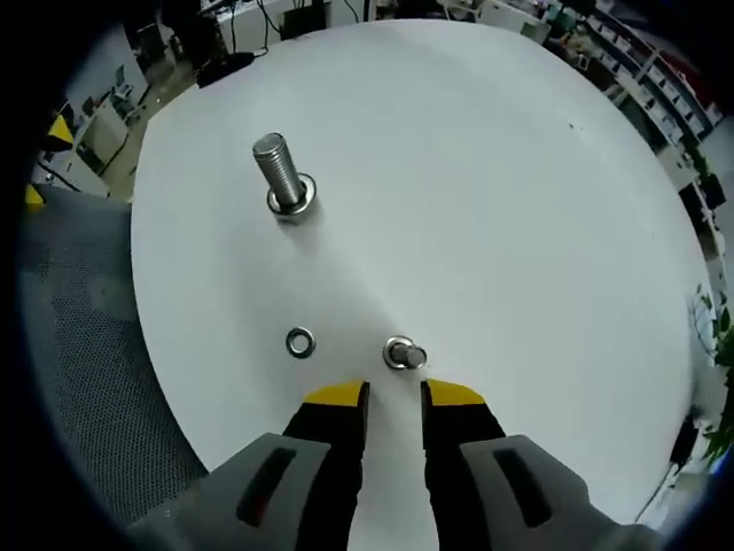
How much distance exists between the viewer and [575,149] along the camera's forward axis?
227mm

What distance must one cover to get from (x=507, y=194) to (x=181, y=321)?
288 mm

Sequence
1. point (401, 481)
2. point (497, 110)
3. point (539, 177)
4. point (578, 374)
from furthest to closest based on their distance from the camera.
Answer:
point (497, 110)
point (539, 177)
point (578, 374)
point (401, 481)

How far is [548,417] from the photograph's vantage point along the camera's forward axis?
134 millimetres

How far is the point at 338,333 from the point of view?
0.144 meters

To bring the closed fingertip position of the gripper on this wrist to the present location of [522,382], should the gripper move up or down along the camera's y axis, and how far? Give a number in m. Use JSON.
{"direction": "down", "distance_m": 0.021}

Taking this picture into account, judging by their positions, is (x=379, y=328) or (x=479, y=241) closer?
(x=379, y=328)

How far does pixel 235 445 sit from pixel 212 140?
0.293 m

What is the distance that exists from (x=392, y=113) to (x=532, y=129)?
0.181m

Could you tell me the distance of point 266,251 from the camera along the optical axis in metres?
0.156

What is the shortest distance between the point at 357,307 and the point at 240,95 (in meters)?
0.323

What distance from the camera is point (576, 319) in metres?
0.157

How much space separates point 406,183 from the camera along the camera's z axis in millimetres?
179

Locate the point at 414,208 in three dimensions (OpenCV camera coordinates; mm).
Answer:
(21, -49, 172)

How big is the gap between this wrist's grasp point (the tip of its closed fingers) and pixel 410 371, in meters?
0.014

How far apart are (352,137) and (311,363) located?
0.186 meters

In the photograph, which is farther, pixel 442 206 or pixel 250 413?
pixel 442 206

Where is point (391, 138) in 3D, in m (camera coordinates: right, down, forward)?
(0.006, -0.123, 0.193)

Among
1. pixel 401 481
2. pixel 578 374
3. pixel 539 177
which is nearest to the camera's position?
pixel 401 481

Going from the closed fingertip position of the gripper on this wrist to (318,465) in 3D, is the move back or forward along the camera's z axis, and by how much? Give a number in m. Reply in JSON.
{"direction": "back", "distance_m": 0.083}

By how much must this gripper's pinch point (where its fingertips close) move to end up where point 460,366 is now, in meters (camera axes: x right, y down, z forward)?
(0.037, 0.003, 0.015)

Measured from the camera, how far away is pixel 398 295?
0.154 m

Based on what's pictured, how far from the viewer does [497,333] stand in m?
0.150

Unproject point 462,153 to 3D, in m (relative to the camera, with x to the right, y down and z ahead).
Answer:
(0.071, -0.112, 0.194)

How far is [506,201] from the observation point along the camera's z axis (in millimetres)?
182

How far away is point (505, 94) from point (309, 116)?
0.272 metres

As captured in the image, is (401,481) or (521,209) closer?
(401,481)
